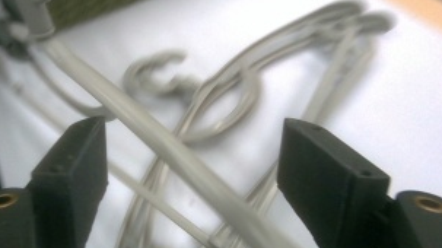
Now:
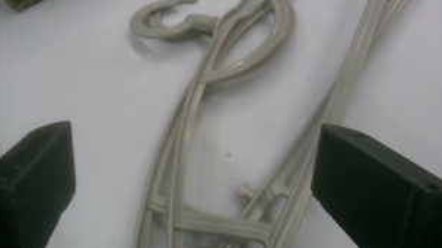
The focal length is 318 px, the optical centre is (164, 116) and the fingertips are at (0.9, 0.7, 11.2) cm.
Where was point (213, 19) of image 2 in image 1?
[194, 85]
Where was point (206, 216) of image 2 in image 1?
out of view
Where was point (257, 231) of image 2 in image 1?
out of view
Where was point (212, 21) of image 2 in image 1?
[193, 86]
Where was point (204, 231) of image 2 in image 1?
out of view
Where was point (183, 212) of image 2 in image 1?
out of view
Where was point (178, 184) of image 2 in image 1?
[149, 224]
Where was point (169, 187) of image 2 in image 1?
[142, 225]
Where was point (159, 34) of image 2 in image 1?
[148, 89]
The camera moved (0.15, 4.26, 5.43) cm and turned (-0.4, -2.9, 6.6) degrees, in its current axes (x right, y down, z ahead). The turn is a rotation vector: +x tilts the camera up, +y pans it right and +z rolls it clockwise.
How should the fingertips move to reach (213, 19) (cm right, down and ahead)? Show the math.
Match in image 1: (194, 85)
Lens distortion: small
Corrected for the turn = (194, 85) rotated by (0.4, 2.9, -6.6) degrees = (206, 78)
Parallax in y = 78 - 19 = 59 px
Pixels from centre = 78 - 116 = -38 px
Depth = (focal length * move down - pixels from centre * move ahead) / parallax = (318 * 4.26 - (-38) * 5.43) / 59 = (1354.68 - (-206.34)) / 59 = 1561.02 / 59 = 26.5 cm
Right of the camera = (x - centre x) * depth / focal length = (213 - 164) * 26.5 / 318 = 4.1 cm
Down from the camera = (y - centre y) * depth / focal length = (19 - 116) * 26.5 / 318 = -8.1 cm
Offset = (right, down, depth) - fingertips = (4.1, -8.1, 26.5) - (0.9, 0.7, 11.2) = (3.2, -8.8, 15.3) cm
Would the fingertips close on that exact spot? no
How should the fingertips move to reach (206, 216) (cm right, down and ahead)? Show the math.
Match in image 1: out of view, so can't triangulate
Estimated depth ~ 18.4 cm
Right of the camera = (x - centre x) * depth / focal length = (206 - 164) * 18.4 / 318 = 2.4 cm
Down from the camera = (y - centre y) * depth / focal length = (216 - 116) * 18.4 / 318 = 5.8 cm
Offset = (right, down, depth) - fingertips = (2.4, 5.8, 18.4) - (0.9, 0.7, 11.2) = (1.5, 5.1, 7.2) cm
Would the fingertips close on that exact spot? no
